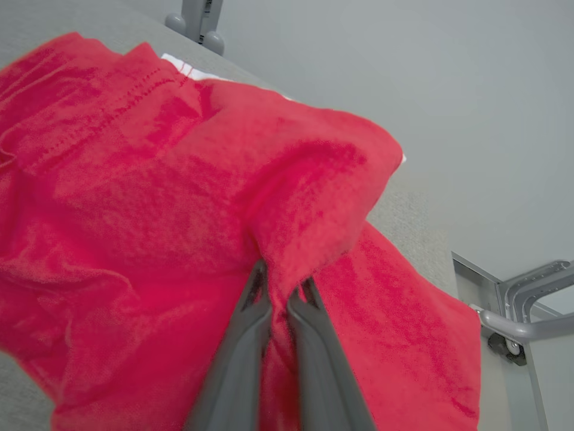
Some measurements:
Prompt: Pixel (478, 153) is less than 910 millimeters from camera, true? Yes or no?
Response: Yes.

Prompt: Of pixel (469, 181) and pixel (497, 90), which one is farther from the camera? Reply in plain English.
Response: Pixel (469, 181) is further away.

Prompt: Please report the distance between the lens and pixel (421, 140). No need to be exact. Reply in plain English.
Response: Looks like 596 millimeters.

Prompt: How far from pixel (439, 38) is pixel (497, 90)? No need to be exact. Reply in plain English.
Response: That's roughly 134 millimeters.

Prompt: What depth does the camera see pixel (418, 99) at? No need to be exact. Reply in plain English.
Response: Approximately 547 millimeters.

